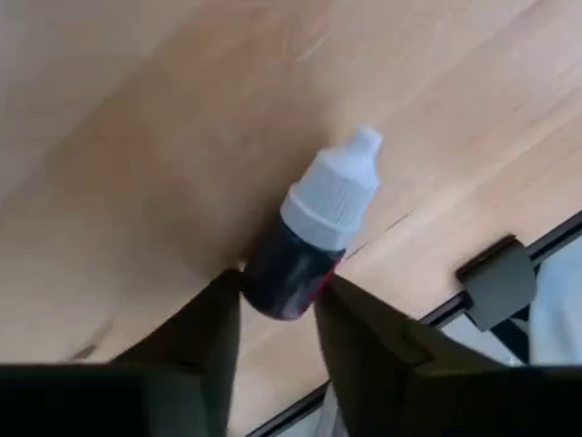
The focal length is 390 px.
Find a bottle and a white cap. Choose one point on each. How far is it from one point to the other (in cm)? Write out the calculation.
Bottle: at (294, 261), depth ≈ 8.7 cm
White cap: at (329, 198), depth ≈ 7.9 cm
Offset in the image plane ≈ 1.5 cm
Depth offset = 8.7 - 7.9 = 0.8 cm
Straight-line distance = √(offset in the image plane² + depth offset²) = √(1.5² + 0.8²) = 1.7 cm
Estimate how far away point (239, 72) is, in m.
0.07
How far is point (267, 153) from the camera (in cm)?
7.9
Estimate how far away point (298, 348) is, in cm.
13.1
